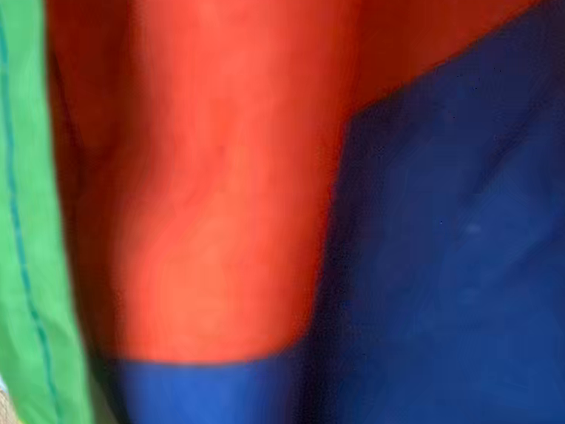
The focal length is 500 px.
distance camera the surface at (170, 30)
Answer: 0.050 m
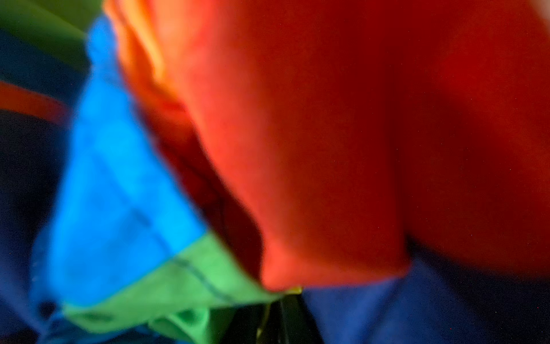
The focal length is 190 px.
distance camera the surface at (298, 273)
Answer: 0.061 m
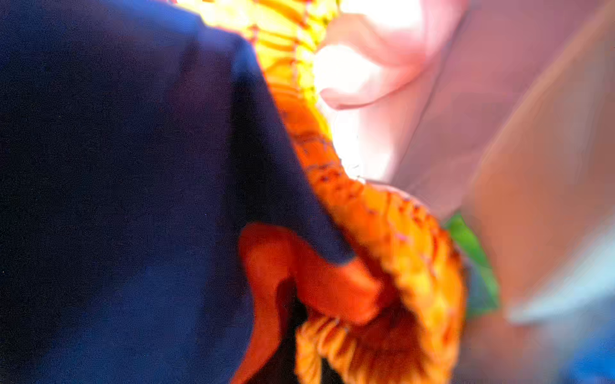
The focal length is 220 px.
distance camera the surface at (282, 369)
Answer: 0.060 m
